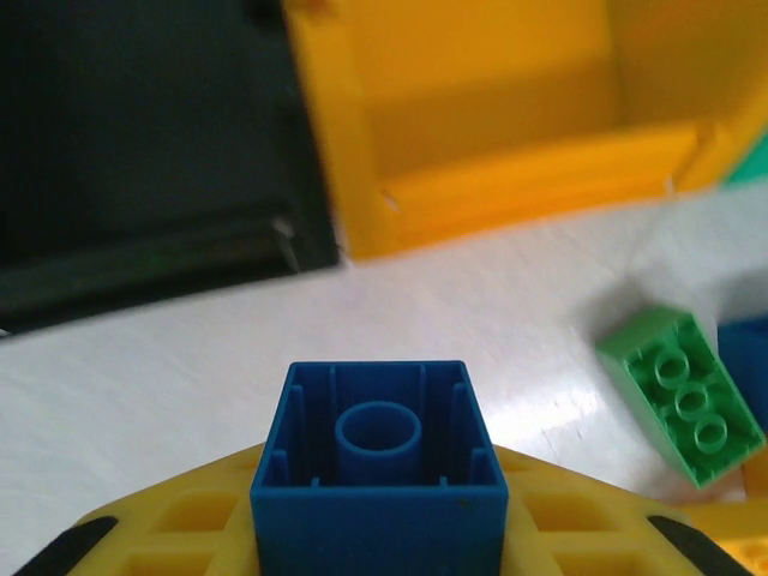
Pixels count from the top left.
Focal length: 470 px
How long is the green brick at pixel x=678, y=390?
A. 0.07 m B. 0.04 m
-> A. 0.07 m
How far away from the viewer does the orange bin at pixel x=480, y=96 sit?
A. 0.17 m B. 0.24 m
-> A. 0.17 m
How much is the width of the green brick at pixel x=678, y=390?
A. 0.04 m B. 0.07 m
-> A. 0.04 m
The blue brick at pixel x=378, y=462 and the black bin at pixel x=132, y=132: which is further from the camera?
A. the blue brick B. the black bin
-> B. the black bin
